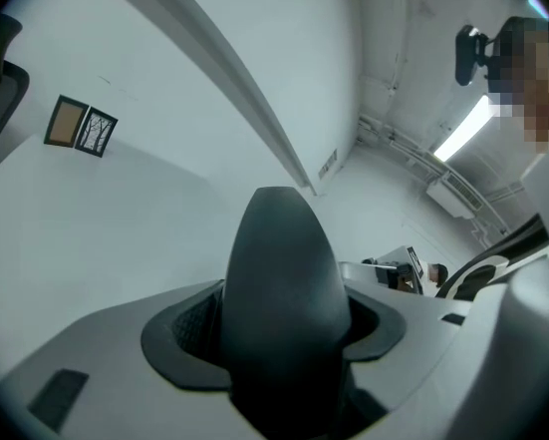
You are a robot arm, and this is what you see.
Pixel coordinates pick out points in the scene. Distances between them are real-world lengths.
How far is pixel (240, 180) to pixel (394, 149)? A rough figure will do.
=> approximately 278 cm
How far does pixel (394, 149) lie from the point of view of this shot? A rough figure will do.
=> approximately 213 cm
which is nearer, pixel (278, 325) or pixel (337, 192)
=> pixel (278, 325)
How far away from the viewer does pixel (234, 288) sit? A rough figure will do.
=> approximately 8 cm
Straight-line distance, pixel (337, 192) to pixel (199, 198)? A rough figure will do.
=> approximately 272 cm
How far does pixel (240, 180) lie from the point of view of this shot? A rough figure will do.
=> approximately 134 cm
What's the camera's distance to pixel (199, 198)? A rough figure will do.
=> approximately 74 cm
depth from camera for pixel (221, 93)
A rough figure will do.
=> approximately 69 cm
